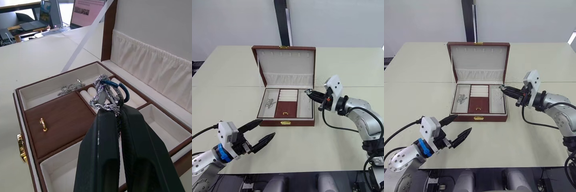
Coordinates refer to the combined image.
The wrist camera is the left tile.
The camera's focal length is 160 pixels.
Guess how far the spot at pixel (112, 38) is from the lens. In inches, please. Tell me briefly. Depth: 11.4 inches.
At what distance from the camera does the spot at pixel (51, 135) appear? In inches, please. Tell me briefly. Somewhere near 6.9 inches.
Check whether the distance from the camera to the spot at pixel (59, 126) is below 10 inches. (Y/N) Y
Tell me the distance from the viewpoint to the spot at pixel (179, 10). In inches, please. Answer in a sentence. The spot at pixel (179, 10) sits about 6.6 inches away.
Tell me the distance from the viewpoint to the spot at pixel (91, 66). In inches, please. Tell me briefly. Depth: 11.7 inches.
